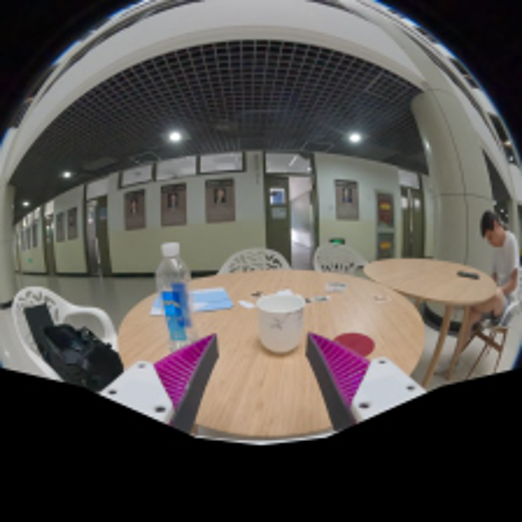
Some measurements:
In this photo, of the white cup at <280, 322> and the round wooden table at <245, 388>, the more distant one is the white cup.
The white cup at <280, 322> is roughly 7.7 cm across.
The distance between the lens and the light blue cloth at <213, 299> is 69.1 cm.
